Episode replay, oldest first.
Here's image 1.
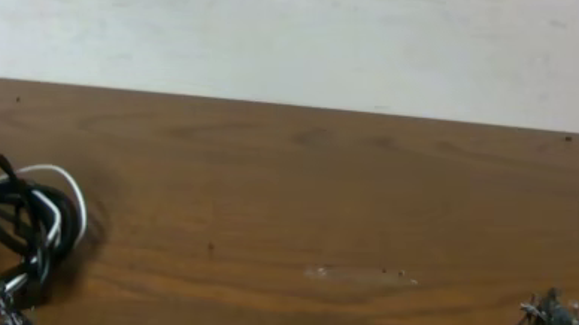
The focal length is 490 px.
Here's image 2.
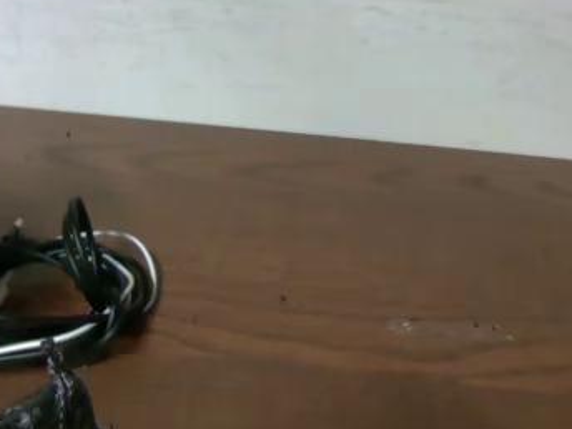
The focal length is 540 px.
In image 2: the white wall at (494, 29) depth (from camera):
50.8 centimeters
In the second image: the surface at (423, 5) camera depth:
51.2 centimeters
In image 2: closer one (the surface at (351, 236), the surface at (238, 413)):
the surface at (238, 413)
